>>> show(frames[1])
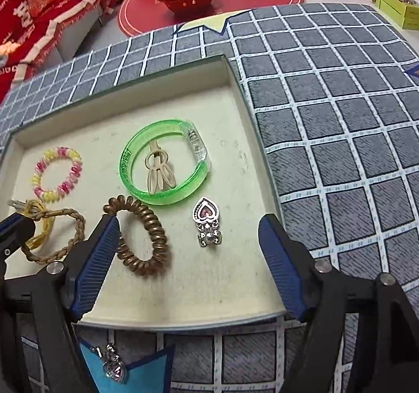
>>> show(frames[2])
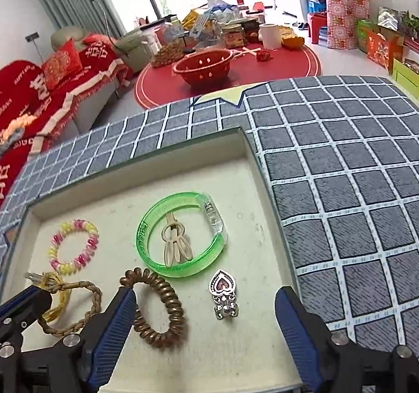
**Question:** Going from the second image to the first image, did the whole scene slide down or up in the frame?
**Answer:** Up.

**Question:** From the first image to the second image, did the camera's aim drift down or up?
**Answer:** Up.

